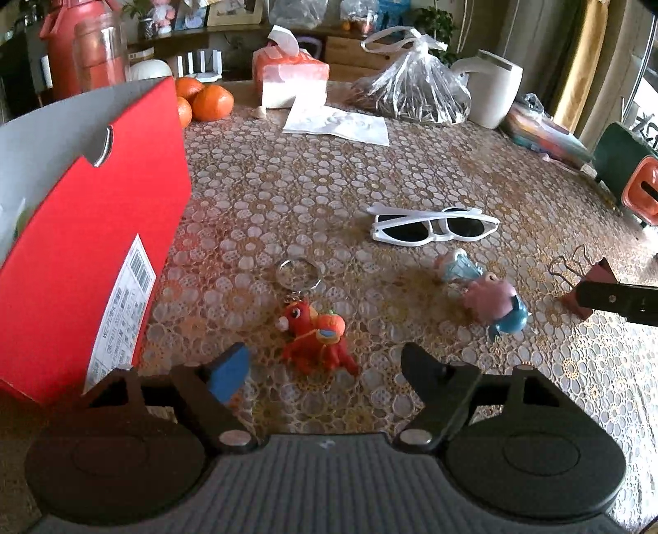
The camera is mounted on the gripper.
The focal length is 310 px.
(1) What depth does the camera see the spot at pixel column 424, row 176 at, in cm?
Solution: 30.2
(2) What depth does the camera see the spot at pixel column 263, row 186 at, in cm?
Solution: 26.0
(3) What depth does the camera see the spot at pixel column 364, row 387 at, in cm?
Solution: 15.7
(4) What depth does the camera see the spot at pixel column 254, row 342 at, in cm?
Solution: 16.8
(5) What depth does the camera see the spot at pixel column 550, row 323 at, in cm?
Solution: 19.7
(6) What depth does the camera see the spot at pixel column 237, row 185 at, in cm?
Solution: 25.8
